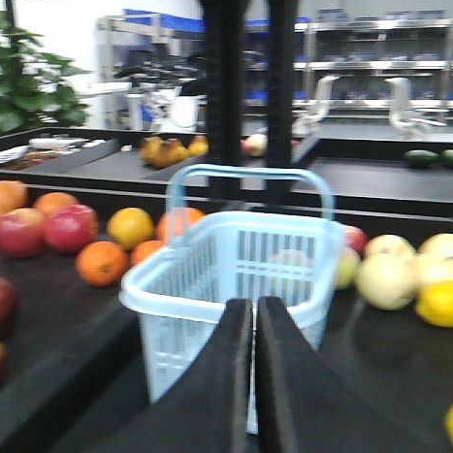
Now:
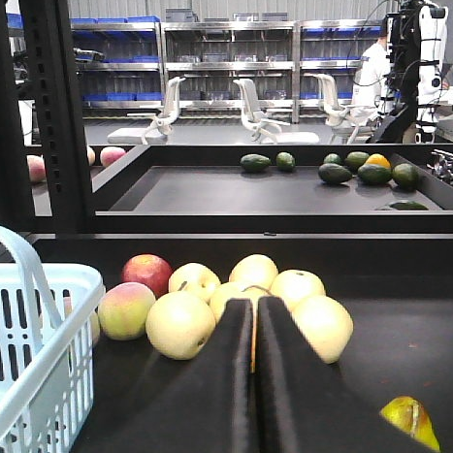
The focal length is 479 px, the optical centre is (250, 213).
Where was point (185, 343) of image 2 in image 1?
[392, 296]
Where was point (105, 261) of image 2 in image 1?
hidden
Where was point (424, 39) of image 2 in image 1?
out of view
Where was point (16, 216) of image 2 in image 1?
[231, 188]
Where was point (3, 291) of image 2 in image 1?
[263, 234]
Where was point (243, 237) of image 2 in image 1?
[428, 219]
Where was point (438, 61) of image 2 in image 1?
out of view
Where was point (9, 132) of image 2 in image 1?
[234, 118]
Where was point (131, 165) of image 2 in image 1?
[307, 153]
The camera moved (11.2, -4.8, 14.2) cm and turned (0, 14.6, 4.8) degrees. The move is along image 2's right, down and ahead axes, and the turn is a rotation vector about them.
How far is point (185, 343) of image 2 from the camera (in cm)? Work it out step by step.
Match in image 1: (392, 296)
Lens distortion: small
With the camera's turn undone = (392, 296) rotated by (0, -14.6, -4.8) degrees = (272, 286)
Disparity in x = 272 - 185 = 87 px
Pixels from centre = 272 - 250 = 22 px
Depth = (focal length · move right - pixels from centre · move ahead) / disparity = (479 · 11.2 - 22 · 14.2) / 87 = (5364.8 - 312.4) / 87 = 5052.4 / 87 = 58.1 cm
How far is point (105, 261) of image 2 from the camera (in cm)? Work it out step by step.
Match in image 1: hidden, so can't triangulate
Estimated depth ≈ 83.8 cm
